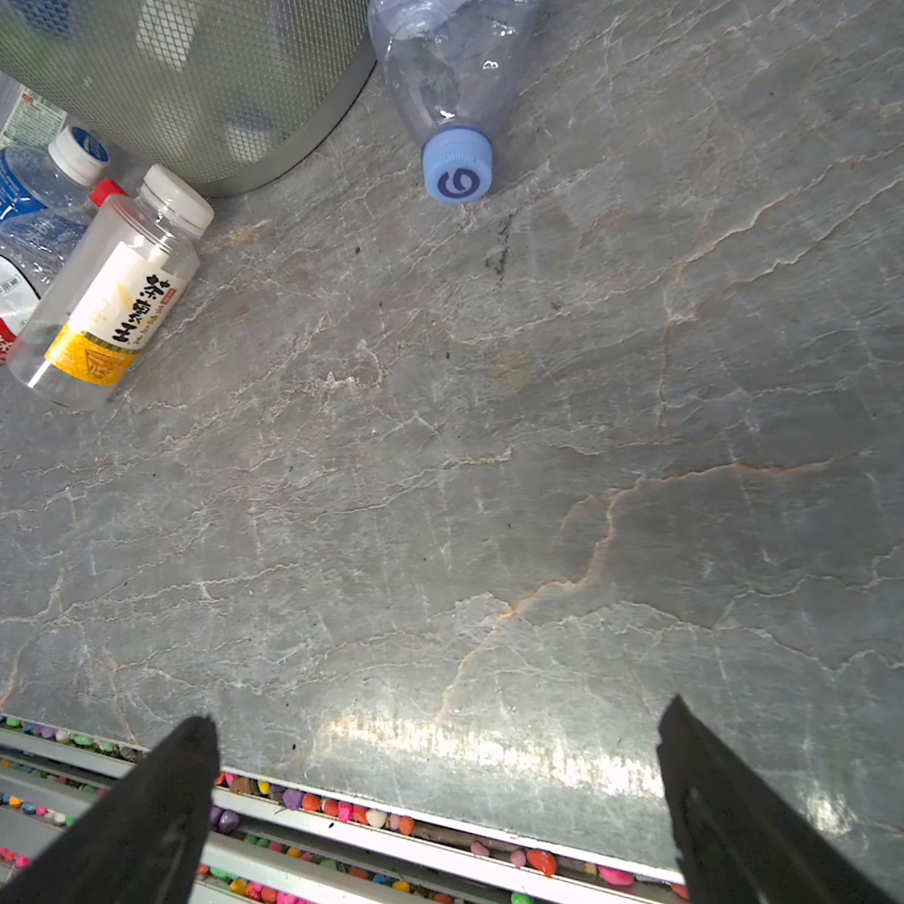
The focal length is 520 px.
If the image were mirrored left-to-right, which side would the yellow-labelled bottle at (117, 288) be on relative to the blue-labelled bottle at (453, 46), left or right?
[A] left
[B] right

B

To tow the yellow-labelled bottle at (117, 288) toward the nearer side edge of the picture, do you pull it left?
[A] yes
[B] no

A

